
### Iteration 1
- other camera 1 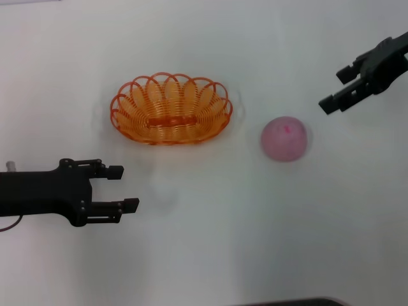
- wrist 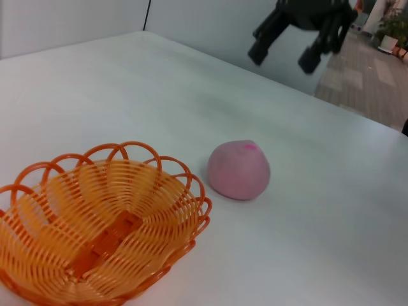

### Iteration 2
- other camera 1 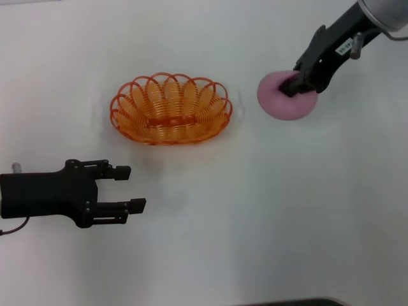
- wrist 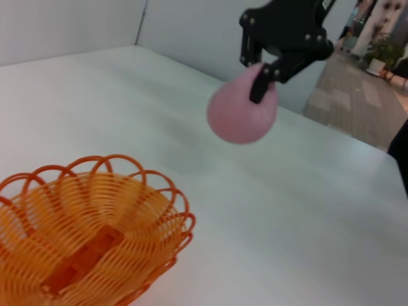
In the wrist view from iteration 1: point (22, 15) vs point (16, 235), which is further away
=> Probably point (22, 15).
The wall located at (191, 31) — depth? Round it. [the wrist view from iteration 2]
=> The camera is 82 cm from the wall located at (191, 31).
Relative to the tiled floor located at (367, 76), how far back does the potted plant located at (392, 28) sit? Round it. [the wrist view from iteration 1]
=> It's 150 cm deeper.
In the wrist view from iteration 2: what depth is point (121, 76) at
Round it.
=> Approximately 65 cm.
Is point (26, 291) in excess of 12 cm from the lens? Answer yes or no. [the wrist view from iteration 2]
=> Yes.
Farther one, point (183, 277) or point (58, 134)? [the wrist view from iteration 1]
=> point (58, 134)
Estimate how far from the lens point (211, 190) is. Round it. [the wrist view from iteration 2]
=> Around 43 cm.
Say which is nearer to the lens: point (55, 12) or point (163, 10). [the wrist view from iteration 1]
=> Point (55, 12) is closer to the camera.
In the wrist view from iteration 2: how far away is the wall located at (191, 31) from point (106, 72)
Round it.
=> About 26 cm, straight-line.
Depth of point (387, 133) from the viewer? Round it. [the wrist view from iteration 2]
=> Roughly 339 cm.
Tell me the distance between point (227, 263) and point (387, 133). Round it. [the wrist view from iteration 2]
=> They're about 345 cm apart.
